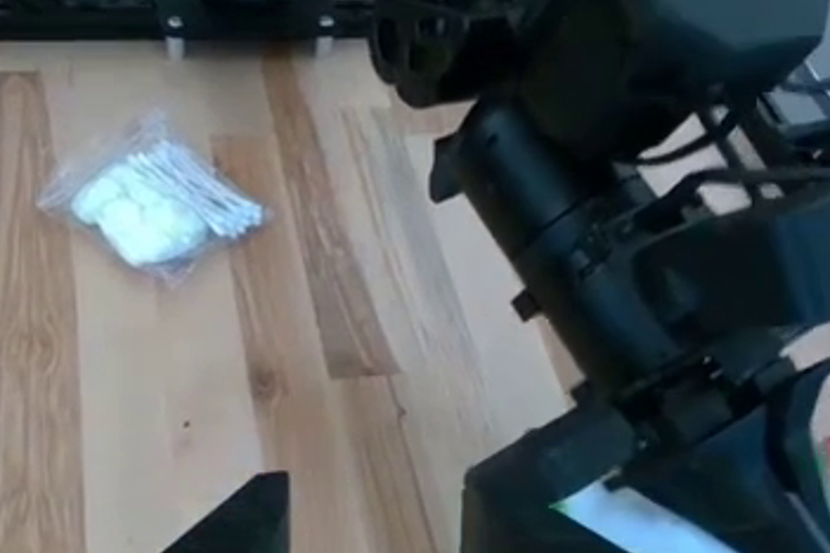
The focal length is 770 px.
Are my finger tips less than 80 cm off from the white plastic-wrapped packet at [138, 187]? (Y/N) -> Y
